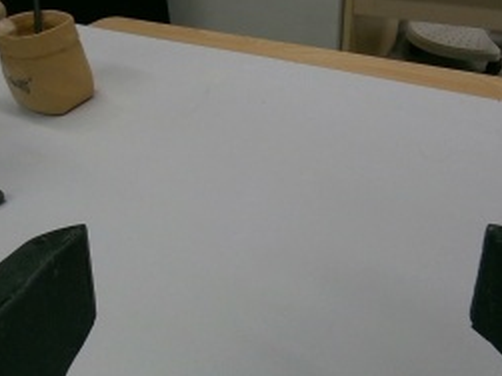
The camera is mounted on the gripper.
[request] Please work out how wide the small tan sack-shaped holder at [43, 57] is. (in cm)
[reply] About 7.6 cm.
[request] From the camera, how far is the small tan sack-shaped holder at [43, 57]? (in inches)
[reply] About 15.2 in.
